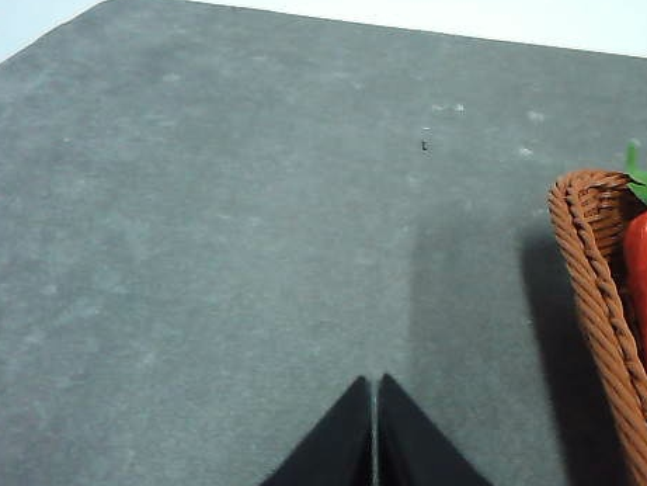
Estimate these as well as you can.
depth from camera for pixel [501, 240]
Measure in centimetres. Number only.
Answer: 38
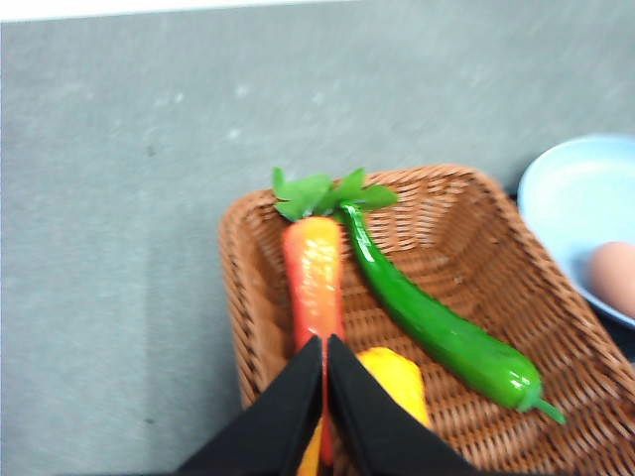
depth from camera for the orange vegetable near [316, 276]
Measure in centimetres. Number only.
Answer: 27
